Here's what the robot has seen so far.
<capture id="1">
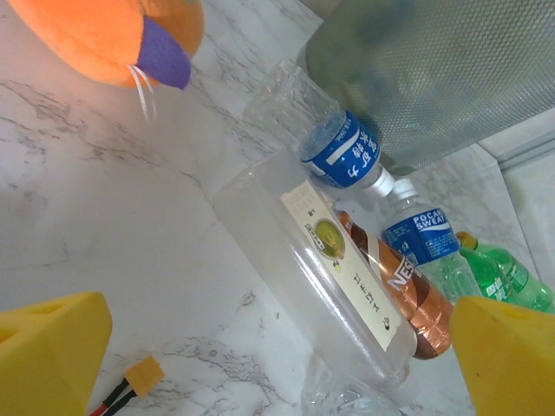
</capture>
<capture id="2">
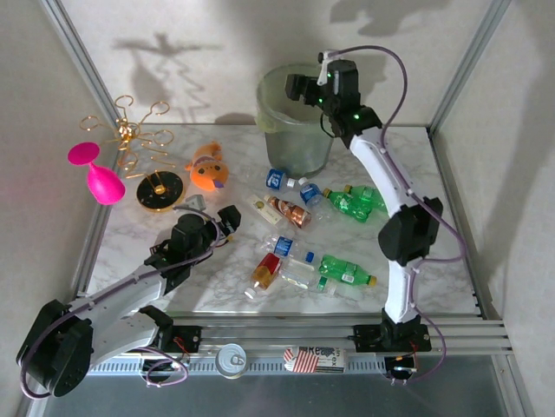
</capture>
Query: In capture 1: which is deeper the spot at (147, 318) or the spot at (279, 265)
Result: the spot at (279, 265)
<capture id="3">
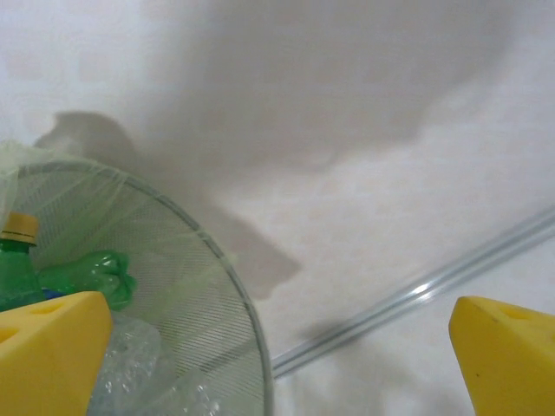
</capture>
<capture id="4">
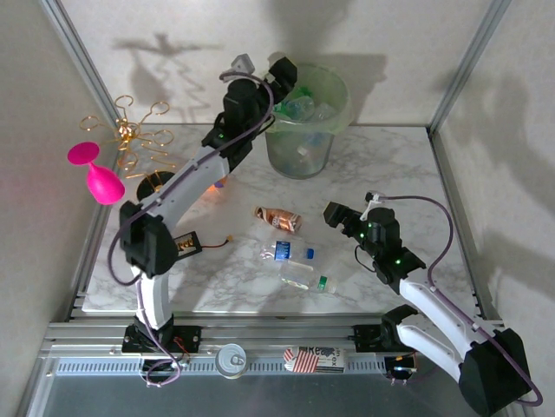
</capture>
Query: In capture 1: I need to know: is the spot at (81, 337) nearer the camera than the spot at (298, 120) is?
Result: yes
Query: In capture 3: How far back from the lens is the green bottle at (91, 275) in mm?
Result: 314 mm
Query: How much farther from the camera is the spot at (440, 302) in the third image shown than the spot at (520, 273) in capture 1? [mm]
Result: 213 mm
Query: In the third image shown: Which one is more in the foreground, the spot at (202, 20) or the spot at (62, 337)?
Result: the spot at (62, 337)
